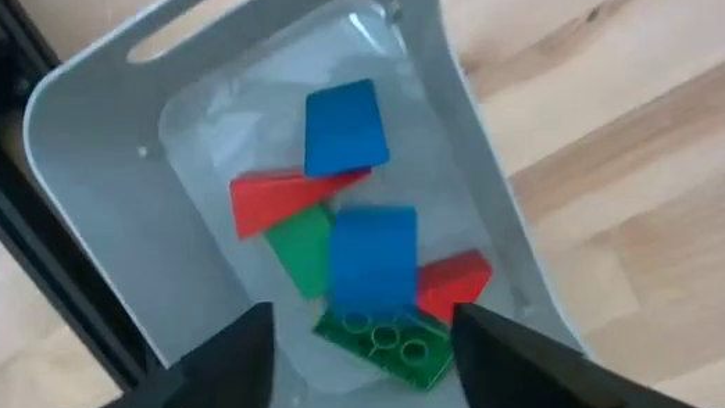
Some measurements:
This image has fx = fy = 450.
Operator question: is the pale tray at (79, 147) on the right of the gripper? no
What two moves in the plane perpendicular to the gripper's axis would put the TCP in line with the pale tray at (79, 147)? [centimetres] left 9.8 cm; up 3.4 cm
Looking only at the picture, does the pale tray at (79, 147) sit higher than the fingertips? yes
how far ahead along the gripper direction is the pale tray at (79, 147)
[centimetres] 7.0 cm
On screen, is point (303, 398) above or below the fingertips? below
